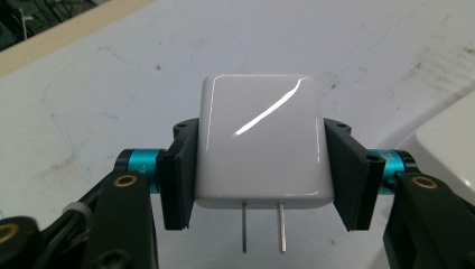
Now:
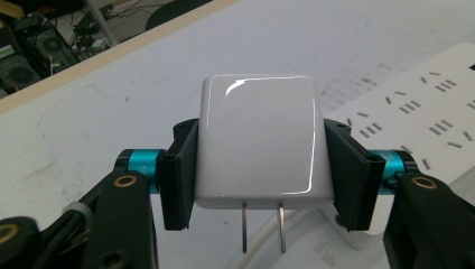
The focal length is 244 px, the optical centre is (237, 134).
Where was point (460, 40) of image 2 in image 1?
out of view
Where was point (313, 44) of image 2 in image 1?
[389, 1]
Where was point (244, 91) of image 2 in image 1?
moved
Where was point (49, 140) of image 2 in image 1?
[62, 123]
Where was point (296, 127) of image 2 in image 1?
moved
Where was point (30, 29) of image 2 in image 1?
out of view
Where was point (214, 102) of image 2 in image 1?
moved
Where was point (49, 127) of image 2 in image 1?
[58, 104]
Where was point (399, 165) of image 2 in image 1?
on the gripper
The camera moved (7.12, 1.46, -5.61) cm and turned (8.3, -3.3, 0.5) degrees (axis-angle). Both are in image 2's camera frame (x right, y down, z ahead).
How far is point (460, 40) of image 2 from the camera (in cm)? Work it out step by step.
Match in image 1: out of view, so can't triangulate
Estimated depth ~ 27.9 cm
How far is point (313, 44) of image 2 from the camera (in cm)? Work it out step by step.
Match in image 1: (389, 1)
Lens distortion: small
Without the rotation = (389, 1) rotated by (-8.3, 3.3, -0.5) degrees = (397, 39)
Disparity in x = 397 - 313 = 84 px
Pixels from centre = 397 - 237 = 160 px
Depth = (focal length * move right - pixels from centre * move ahead) / disparity = (244 * 7.12 - 160 * (-5.61)) / 84 = (1737.28 - (-897.6)) / 84 = 2634.88 / 84 = 31.4 cm
